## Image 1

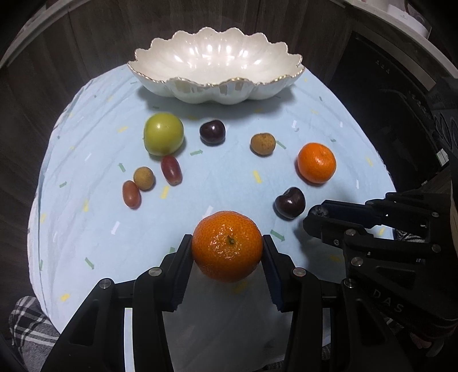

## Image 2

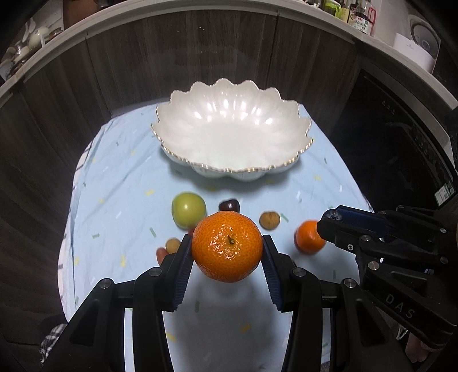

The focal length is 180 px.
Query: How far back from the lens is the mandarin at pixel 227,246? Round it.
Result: ~10 cm
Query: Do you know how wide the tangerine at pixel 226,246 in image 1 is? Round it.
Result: ~4 cm
